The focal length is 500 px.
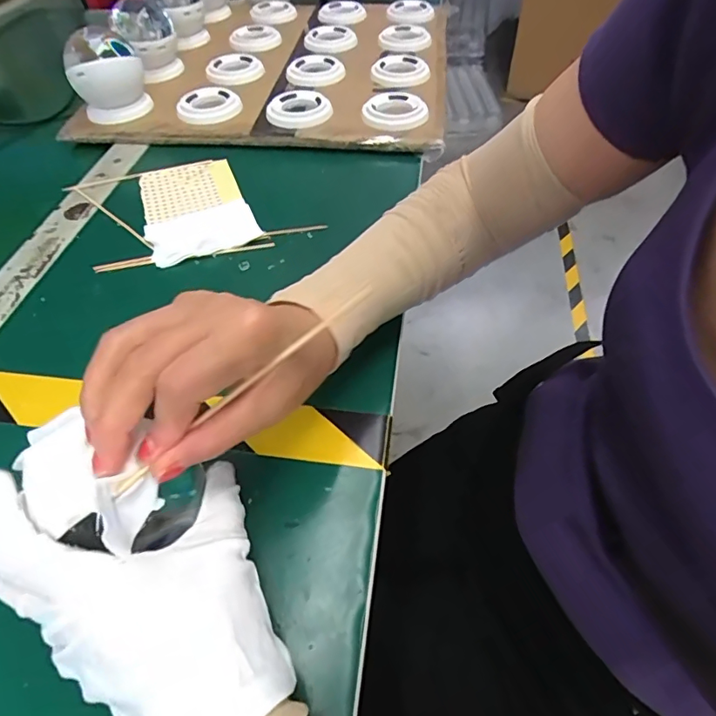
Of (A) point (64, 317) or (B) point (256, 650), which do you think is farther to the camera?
(A) point (64, 317)

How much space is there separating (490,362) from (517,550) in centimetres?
114.3

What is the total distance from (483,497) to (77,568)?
0.397m

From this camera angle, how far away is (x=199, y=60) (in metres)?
0.763

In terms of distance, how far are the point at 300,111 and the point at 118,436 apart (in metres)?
0.490

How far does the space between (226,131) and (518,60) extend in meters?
2.462

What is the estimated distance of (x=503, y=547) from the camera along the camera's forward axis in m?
0.492

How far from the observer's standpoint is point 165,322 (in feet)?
0.713

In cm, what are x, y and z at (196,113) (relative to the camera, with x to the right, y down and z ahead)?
(-18.2, -27.6, 56.8)

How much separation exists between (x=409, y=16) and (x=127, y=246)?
2.011 feet

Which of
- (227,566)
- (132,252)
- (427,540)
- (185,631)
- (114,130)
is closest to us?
(185,631)

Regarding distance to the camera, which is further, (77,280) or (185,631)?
(77,280)

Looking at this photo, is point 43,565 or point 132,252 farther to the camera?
point 132,252

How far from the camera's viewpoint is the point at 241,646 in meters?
0.191

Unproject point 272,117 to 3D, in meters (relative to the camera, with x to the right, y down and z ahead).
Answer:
(-0.094, -0.265, 0.553)

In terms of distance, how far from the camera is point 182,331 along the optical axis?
21.1cm

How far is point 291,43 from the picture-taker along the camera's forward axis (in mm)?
728

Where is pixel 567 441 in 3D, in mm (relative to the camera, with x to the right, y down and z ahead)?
(157, 62, 377)

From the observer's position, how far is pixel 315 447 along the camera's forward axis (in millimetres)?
304

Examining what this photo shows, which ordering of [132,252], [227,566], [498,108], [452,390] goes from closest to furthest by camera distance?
1. [227,566]
2. [132,252]
3. [452,390]
4. [498,108]

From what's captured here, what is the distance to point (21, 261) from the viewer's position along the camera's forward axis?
43.4 centimetres

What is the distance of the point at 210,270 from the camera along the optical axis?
423 mm

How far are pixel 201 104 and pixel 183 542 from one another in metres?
0.521
